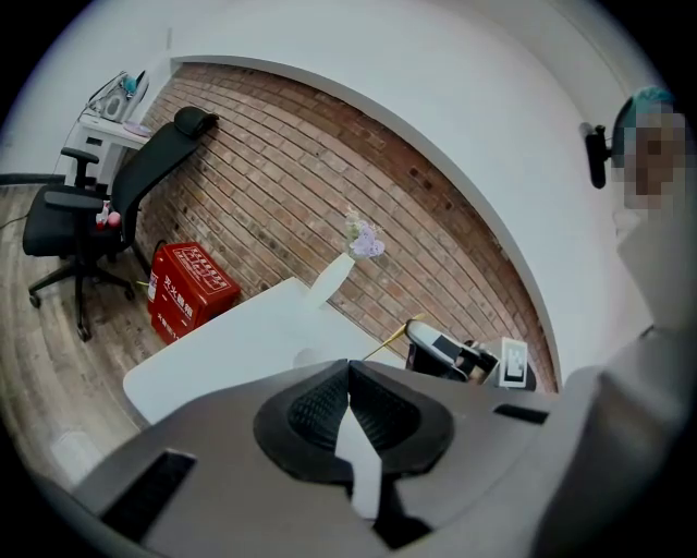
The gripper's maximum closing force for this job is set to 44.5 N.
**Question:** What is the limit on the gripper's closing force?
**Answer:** 44.5 N

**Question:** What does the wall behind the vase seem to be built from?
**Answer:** Reddish-brown bricks

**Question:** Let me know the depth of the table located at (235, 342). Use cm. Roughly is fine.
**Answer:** 25 centimetres, roughly.

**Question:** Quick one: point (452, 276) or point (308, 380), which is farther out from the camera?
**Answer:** Point (452, 276) lies farther out.

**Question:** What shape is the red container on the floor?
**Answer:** It is box-shaped, like a rectangular block.

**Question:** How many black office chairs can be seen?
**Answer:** One

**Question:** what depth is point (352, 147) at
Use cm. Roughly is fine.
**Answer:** Close to 56 centimetres.

